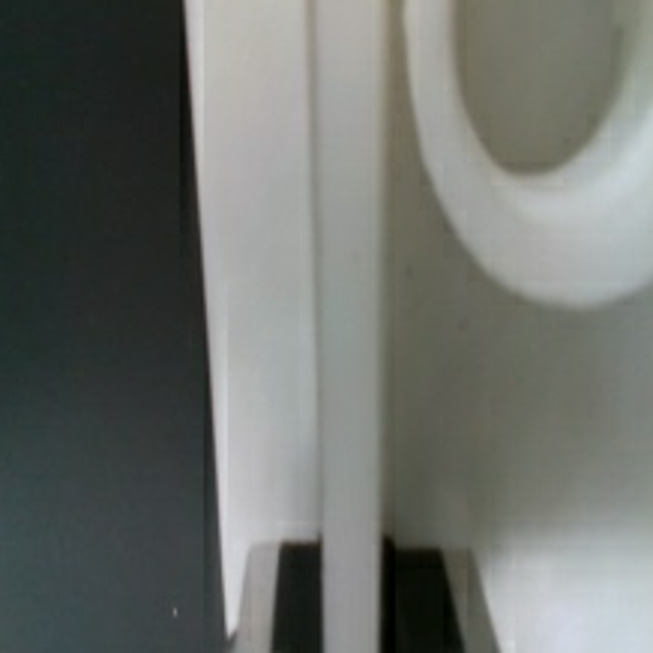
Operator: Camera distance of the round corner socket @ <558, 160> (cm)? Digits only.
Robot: 9.4
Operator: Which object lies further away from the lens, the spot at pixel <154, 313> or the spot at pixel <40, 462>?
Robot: spot at pixel <40, 462>
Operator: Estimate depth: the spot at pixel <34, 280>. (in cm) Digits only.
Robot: 13.2
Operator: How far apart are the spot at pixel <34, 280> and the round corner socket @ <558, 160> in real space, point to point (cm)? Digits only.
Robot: 13.3
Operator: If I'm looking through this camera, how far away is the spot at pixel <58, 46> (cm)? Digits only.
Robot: 11.8
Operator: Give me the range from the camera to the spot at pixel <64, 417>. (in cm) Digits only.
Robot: 13.7
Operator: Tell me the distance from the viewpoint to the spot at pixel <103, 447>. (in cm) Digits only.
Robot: 13.5
